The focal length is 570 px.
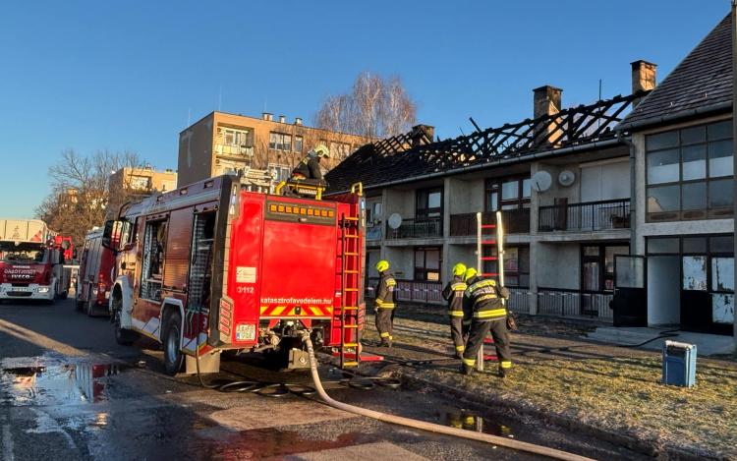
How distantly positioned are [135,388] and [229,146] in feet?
139

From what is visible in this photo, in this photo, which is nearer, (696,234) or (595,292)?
(696,234)

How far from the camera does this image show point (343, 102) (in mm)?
38812

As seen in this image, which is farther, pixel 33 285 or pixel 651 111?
pixel 33 285

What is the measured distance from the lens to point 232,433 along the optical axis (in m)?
5.73

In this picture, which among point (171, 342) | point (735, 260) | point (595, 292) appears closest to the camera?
point (171, 342)

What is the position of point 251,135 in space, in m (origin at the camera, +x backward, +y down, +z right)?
(-48.53, -8.12, -10.01)

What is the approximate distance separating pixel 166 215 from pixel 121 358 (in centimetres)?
284

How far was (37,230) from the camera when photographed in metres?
22.4

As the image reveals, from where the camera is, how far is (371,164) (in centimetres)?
3002

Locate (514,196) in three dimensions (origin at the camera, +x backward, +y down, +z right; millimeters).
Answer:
(-22266, -1345, 5705)

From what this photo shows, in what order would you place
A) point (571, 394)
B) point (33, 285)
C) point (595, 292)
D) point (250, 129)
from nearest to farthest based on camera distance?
point (571, 394) → point (595, 292) → point (33, 285) → point (250, 129)

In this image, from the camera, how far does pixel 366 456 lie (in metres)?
5.15

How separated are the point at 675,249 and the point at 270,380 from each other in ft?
35.9

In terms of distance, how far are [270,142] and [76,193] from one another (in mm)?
15938

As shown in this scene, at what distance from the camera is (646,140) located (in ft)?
49.8

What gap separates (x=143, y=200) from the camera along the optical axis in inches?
437

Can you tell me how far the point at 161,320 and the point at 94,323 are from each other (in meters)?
8.33

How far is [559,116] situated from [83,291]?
58.0 feet

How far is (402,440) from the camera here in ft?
18.8

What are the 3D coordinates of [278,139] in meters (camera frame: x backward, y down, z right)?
(-49.44, -7.93, -7.81)

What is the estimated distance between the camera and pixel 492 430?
640cm

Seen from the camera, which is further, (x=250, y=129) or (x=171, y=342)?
(x=250, y=129)
